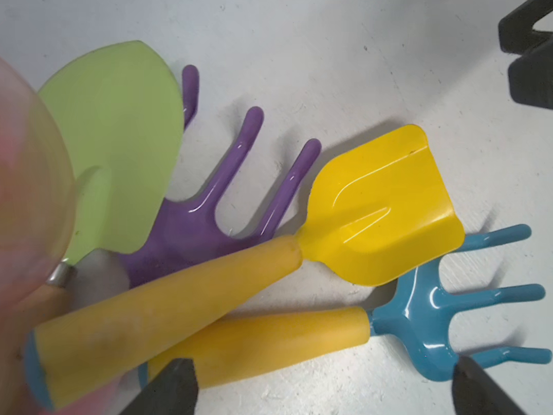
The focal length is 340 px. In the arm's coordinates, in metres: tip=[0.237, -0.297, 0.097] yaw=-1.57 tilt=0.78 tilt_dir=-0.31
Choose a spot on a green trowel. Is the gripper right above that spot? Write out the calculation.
Green trowel: pixel (123, 139)
Going straight down, the gripper lands at: (252, 320)
Offset right in the image ~ -0.063 m
Offset up in the image ~ 0.075 m
Image right, in the arm's axes = (cos(yaw), sin(yaw)) = (cos(-1.57), sin(-1.57)) = (0.001, -1.000)
Image up, in the arm's axes = (-sin(yaw), cos(yaw)) = (1.000, 0.001)
Move = offset right * image right + offset up * image up = -0.063 * (0.001, -1.000) + 0.075 * (1.000, 0.001) = (0.075, 0.063) m
Goal = tip + move = (0.237, -0.297) + (0.075, 0.063) = (0.312, -0.234) m
Length of the move = sqrt(0.075**2 + 0.063**2) = 0.098 m
Lined up (within 0.02 m)? 0.098 >= 0.02, so no
